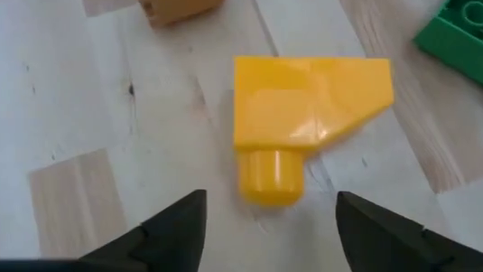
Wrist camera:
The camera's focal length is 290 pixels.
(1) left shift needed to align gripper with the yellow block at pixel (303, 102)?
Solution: no
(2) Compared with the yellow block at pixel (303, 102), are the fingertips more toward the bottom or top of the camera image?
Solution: The fingertips are nearer the bottom of the camera image than the yellow block at pixel (303, 102).
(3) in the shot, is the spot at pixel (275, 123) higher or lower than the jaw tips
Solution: In the shot, the spot at pixel (275, 123) appears higher than the jaw tips.
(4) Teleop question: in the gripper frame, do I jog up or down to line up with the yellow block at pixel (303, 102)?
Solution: Shift up.
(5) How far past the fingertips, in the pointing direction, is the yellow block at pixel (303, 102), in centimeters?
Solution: I'd say 1.5 cm.
